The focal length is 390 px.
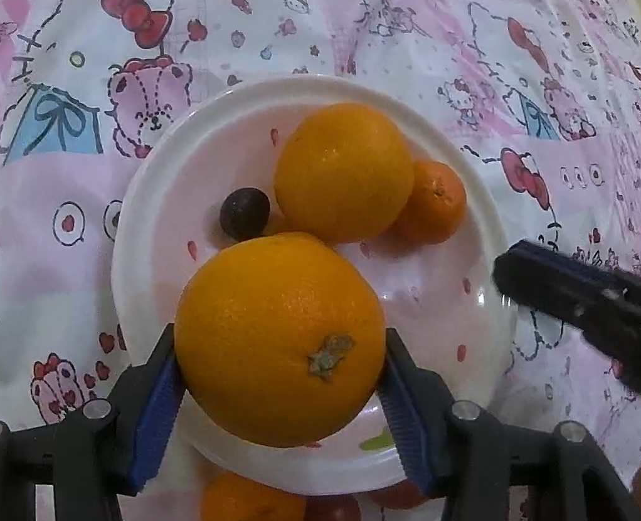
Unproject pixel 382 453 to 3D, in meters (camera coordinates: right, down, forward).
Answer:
(0.029, 0.085, 0.155)

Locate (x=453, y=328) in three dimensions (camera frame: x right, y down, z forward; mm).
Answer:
(72, 37, 199)

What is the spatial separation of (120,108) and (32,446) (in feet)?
0.508

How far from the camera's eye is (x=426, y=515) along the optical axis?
173 millimetres

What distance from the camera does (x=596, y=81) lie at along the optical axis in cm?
27.3

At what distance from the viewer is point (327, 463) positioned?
5.69 inches

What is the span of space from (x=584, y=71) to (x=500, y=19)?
10.3 centimetres

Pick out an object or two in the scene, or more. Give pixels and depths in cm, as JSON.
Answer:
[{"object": "mandarin", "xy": [435, 202], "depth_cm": 17.9}, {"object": "dark plum", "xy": [245, 212], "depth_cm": 16.3}, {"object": "plate", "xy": [153, 224], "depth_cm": 14.4}]

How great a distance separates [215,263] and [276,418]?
4.3 cm

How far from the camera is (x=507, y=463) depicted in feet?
0.203

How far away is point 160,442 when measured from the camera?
0.078 meters

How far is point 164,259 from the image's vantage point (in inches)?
5.87

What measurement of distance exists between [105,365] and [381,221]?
131 millimetres

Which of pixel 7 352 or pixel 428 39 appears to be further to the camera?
pixel 428 39

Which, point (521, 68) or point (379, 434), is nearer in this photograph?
point (379, 434)

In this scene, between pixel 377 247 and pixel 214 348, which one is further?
pixel 377 247

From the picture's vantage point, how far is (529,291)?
0.135 m

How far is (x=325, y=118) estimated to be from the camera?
5.98 inches
